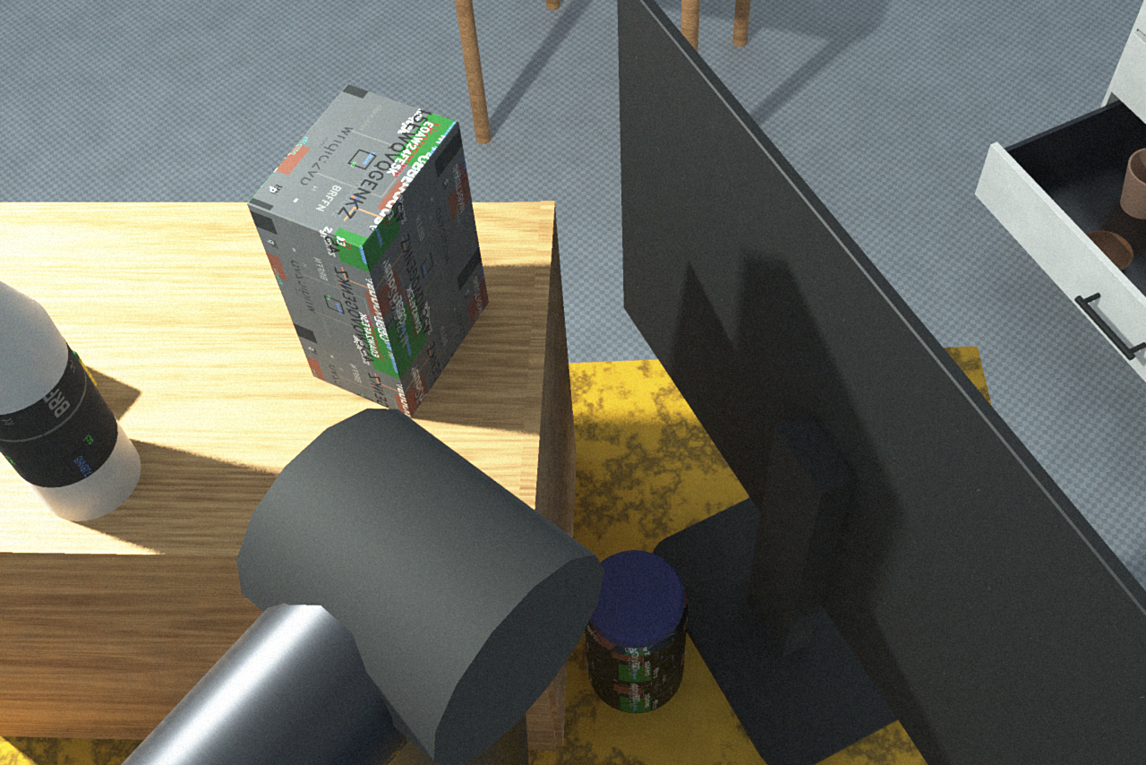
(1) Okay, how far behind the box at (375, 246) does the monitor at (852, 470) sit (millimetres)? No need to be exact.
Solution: ~152 mm
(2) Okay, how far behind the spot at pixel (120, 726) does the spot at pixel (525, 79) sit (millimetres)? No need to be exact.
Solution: ~1415 mm
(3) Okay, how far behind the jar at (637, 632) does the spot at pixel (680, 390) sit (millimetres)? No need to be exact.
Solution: ~176 mm
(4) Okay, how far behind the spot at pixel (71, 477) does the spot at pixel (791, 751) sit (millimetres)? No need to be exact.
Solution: ~272 mm
